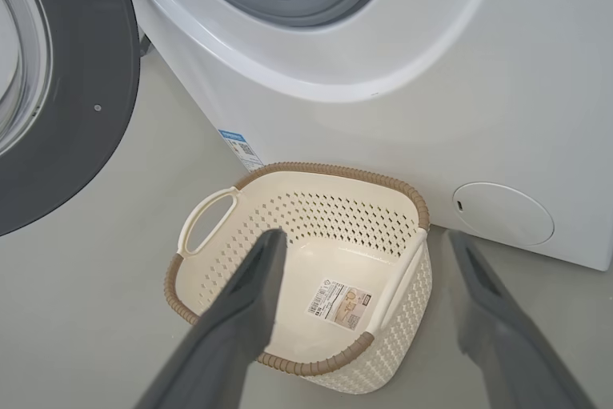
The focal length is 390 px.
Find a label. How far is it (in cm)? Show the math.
Pixel: (338, 304)
Edge pixels: (333, 322), (346, 284)
Apparent size = sqrt((346 - 333)**2 + (322 - 284)**2) = 40 px
True size ~ 4.9 cm
Distance = focal length * true size / apparent size = 390 * 4.9 / 40 = 47.8 cm
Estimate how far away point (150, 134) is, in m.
1.026
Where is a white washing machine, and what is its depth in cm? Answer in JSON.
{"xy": [452, 68], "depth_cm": 30.9}
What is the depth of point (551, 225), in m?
0.385
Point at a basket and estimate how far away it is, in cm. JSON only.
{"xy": [349, 214], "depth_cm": 52.0}
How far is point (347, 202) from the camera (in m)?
0.499
